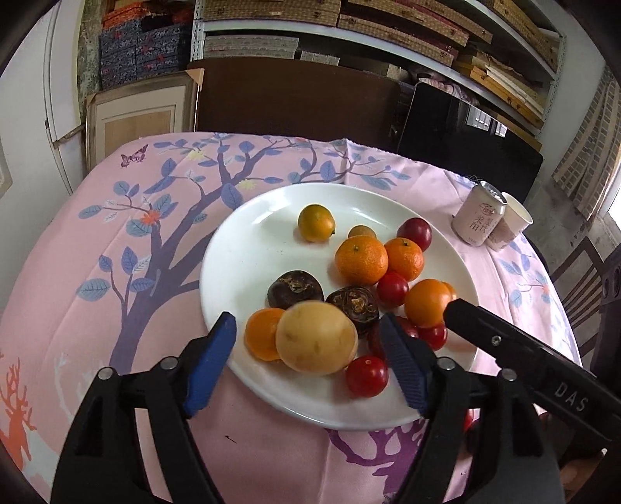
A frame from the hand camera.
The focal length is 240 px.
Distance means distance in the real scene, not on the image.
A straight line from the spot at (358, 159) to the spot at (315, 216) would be 9.6 inches long.
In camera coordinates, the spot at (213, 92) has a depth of 29.6 inches.
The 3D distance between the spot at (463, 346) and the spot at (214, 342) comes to 7.6 inches.
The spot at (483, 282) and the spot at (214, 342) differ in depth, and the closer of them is the spot at (214, 342).
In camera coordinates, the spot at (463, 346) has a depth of 6.4 inches.
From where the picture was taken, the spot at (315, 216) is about 8.9 inches away.
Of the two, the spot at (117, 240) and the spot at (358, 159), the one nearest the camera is the spot at (117, 240).
